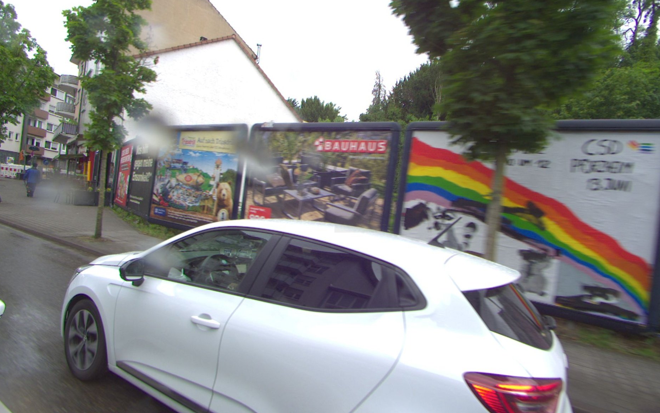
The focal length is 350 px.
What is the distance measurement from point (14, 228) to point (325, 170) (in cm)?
885

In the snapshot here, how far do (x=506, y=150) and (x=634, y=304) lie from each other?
2.96 meters

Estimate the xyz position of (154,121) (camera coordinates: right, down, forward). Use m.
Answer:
(-9.19, -4.27, 18.49)

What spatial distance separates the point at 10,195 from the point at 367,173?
21368 mm

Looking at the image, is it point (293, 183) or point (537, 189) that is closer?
point (537, 189)

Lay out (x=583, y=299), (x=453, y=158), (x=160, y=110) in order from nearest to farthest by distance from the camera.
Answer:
(x=583, y=299), (x=453, y=158), (x=160, y=110)

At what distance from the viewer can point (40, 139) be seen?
193 feet

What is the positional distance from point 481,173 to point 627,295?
258 centimetres

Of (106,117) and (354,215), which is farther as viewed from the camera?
(106,117)

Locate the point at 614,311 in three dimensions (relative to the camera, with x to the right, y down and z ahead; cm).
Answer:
(397, 142, 482)

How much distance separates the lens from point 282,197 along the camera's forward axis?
7972 mm

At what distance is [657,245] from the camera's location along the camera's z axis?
467 cm

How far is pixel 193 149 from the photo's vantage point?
980 cm

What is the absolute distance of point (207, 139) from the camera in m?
9.47

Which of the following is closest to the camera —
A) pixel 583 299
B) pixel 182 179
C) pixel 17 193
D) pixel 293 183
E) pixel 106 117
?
pixel 583 299

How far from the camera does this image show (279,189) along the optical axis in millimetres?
8049

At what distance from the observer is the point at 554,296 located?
17.1 ft

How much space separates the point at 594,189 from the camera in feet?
16.6

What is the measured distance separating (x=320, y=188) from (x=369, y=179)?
1109 millimetres

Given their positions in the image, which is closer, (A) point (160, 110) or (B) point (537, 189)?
(B) point (537, 189)

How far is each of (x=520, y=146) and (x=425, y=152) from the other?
2.46m

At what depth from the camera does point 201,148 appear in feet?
31.4

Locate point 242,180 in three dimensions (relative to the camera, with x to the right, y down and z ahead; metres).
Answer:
(-2.15, -0.60, 8.62)
